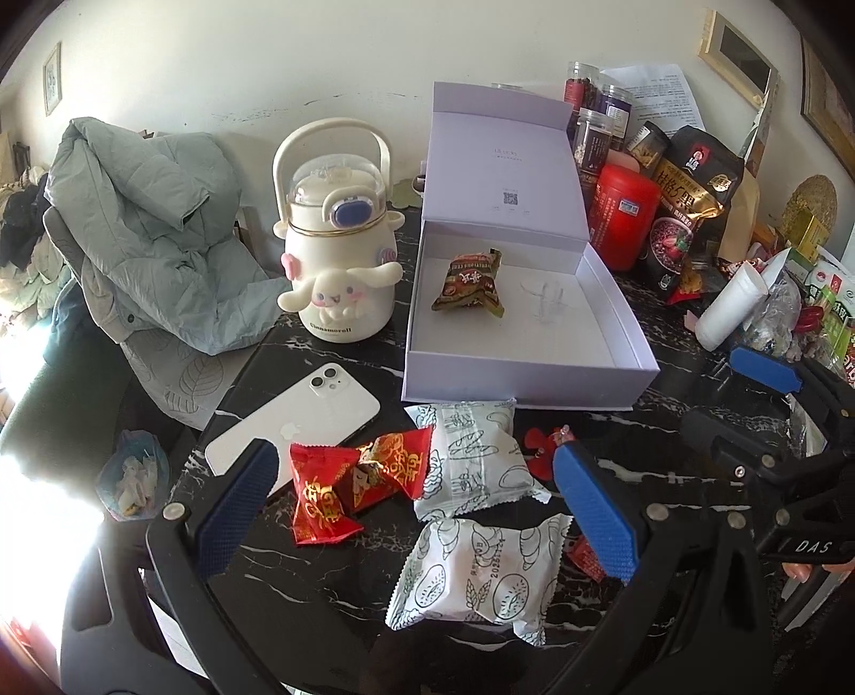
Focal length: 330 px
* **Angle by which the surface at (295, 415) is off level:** 1°
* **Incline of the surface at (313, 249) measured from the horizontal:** 71°
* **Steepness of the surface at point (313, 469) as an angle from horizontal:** 27°
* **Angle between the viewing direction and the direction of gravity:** 43°
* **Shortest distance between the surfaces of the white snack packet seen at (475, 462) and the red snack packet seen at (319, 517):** 3 centimetres
